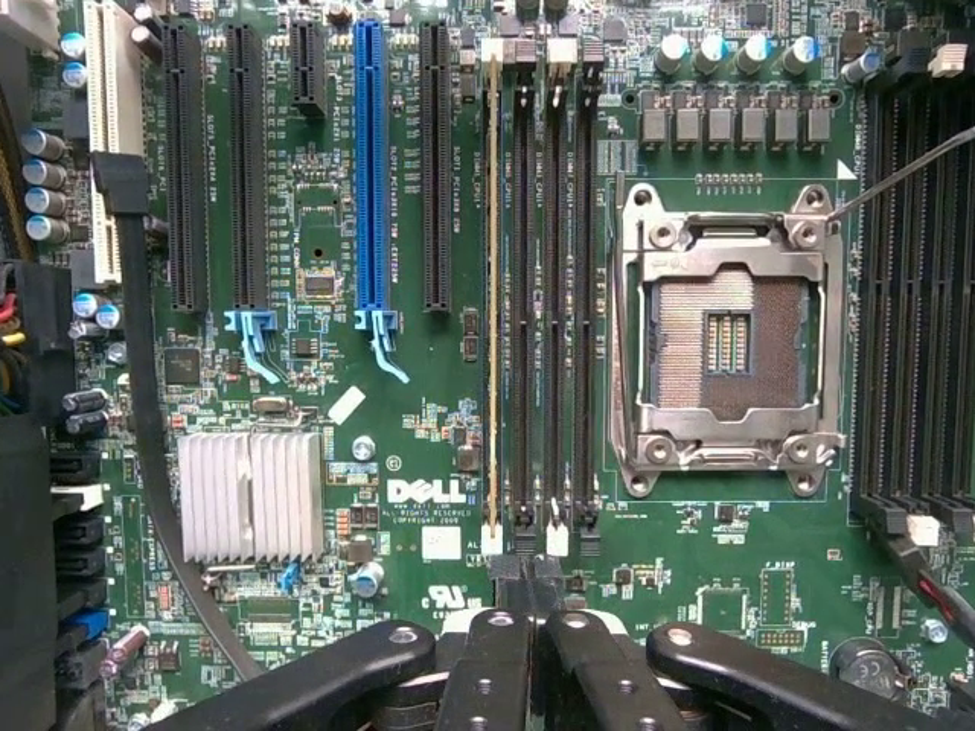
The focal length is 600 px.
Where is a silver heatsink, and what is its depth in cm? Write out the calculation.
Location: (249, 486)
Endpoints: (181, 499), (320, 494)
Apparent size = √((320 - 181)² + (499 - 494)²) = 139 px
Real size ≈ 4.5 cm
Depth = focal length · real size / apparent size = 600 · 4.5 / 139 = 19.4 cm
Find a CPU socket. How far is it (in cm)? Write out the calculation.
Location: (725, 323)
Endpoints: (726, 213), (726, 469)
Apparent size = 469 - 213 = 256 px
Real size ≈ 8.3 cm
Depth = focal length · real size / apparent size = 600 · 8.3 / 256 = 19.5 cm
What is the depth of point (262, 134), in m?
0.195
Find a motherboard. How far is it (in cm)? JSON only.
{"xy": [523, 296], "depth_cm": 19.7}
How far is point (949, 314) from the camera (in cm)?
19.6
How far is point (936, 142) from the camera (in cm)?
19.2
